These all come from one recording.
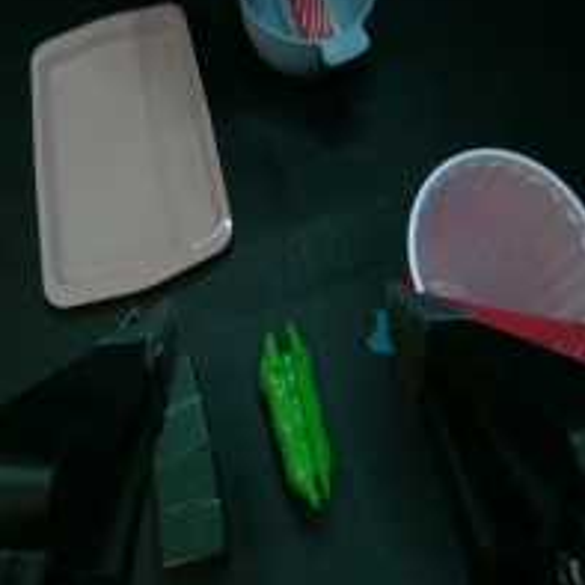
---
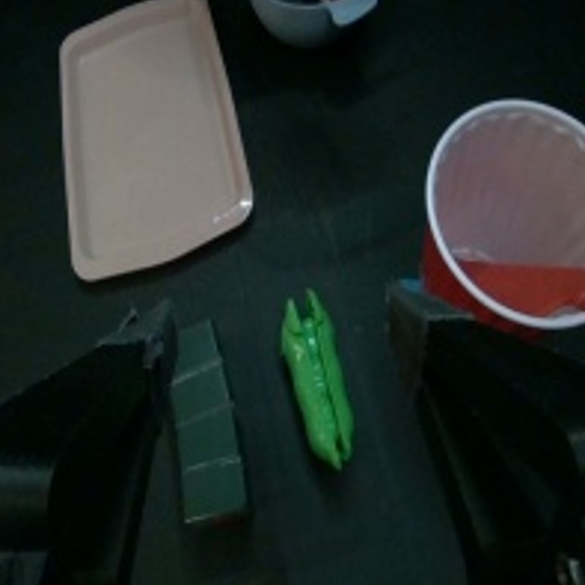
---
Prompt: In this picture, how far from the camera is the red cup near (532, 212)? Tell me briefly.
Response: 291 mm.

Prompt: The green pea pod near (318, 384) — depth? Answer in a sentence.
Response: That's 303 mm.

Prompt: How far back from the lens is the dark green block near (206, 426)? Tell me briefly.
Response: 284 mm, roughly.

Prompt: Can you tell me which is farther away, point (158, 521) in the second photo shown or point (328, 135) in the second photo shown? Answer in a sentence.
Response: My answer is point (328, 135) in the second photo shown.

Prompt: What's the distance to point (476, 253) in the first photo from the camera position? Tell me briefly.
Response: 311 mm from the camera.

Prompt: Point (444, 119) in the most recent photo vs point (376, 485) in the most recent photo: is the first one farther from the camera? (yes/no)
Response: Yes

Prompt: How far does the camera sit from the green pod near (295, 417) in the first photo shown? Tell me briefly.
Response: Looks like 304 mm.

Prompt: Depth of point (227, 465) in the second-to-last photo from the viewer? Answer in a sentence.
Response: It's roughly 315 mm from the lens.

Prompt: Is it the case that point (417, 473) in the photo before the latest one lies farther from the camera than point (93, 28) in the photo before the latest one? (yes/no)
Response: No

